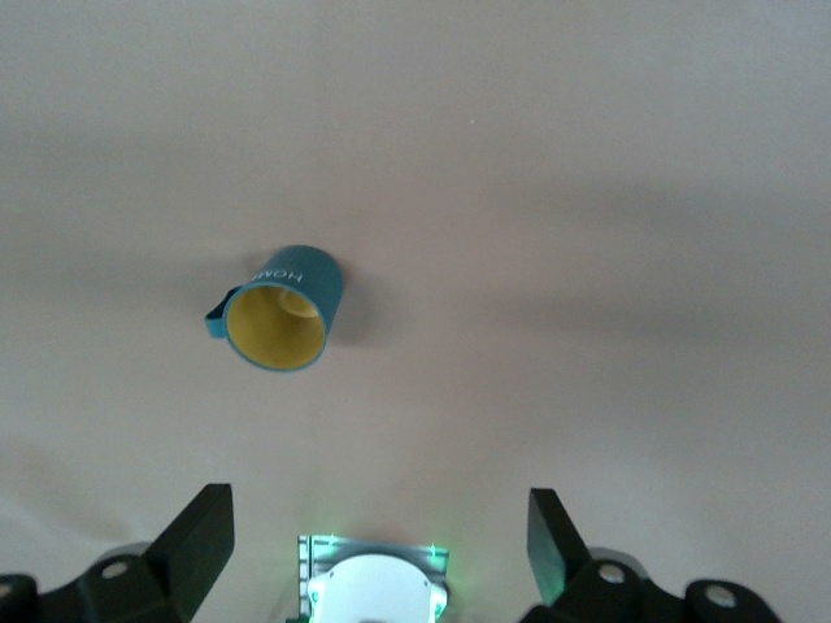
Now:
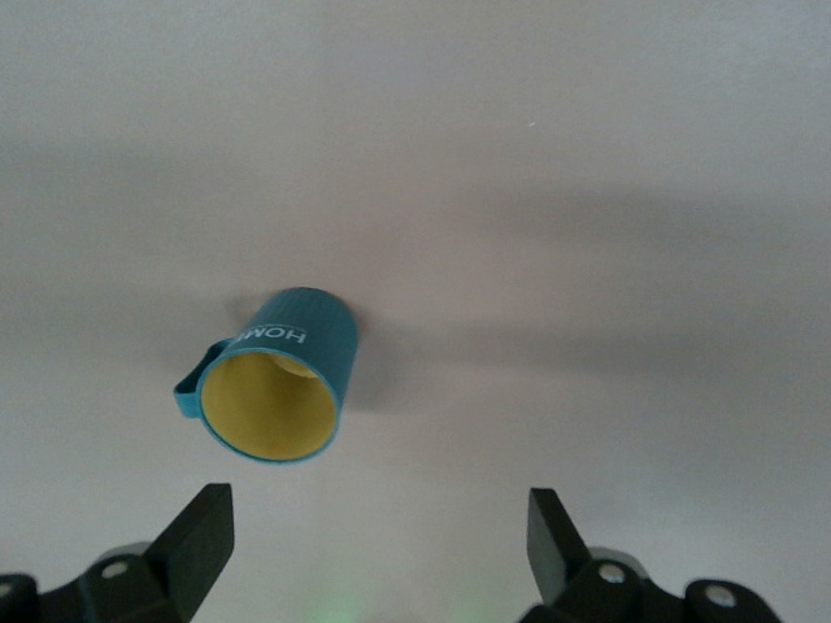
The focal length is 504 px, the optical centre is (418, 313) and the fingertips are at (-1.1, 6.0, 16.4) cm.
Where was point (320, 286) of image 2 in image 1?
[314, 245]
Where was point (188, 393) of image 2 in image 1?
[216, 319]
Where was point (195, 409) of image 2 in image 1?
[221, 331]
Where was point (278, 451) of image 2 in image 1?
[281, 362]
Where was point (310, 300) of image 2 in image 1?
[306, 253]
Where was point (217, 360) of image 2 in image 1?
[238, 292]
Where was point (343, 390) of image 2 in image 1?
[331, 319]
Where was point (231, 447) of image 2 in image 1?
[247, 359]
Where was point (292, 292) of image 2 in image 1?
[291, 248]
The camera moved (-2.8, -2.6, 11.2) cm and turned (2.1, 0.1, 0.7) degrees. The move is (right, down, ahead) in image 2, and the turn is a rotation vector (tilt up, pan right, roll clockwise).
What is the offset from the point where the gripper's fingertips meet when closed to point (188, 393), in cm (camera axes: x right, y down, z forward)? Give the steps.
Match in image 1: (216, 319)
Lens distortion: small
Without the rotation = (216, 319) rotated by (-2.1, -0.1, -0.7) degrees = (215, 340)
Shift in y = 340 - 393 = -53 px
Pixels from centre = 340 - 313 = 27 px
Depth = (focal length * move down - pixels from centre * move ahead) / shift = (504 * (-2.6) - 27 * 11.2) / (-53) = (-1310.4 - 302.4) / (-53) = -1612.8 / (-53) = 30.4 cm
Right of the camera = (x - centre x) * depth / focal length = (188 - 418) * 30.4 / 504 = -13.9 cm
Down from the camera = (y - centre y) * depth / focal length = (393 - 313) * 30.4 / 504 = 4.8 cm
From the fingertips = (right, down, depth) - fingertips = (-13.9, 4.8, 30.4) - (-1.1, 6.0, 16.4) = (-12.8, -1.2, 14.0) cm
Is that point where the fingertips would close? no
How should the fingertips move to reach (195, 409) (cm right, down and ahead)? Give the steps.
Match in image 1: (221, 331)
Lens distortion: small
Without the rotation = (221, 331) rotated by (-2.1, -0.1, -0.7) degrees = (220, 352)
Shift in y = 352 - 409 = -57 px
Pixels from centre = 352 - 313 = 39 px
Depth = (focal length * move down - pixels from centre * move ahead) / shift = (504 * (-2.6) - 39 * 11.2) / (-57) = (-1310.4 - 436.8) / (-57) = -1747.2 / (-57) = 30.7 cm
Right of the camera = (x - centre x) * depth / focal length = (195 - 418) * 30.7 / 504 = -13.6 cm
Down from the camera = (y - centre y) * depth / focal length = (409 - 313) * 30.7 / 504 = 5.8 cm
From the fingertips = (right, down, depth) - fingertips = (-13.6, 5.8, 30.7) - (-1.1, 6.0, 16.4) = (-12.5, -0.2, 14.3) cm
Is that point where the fingertips would close? no
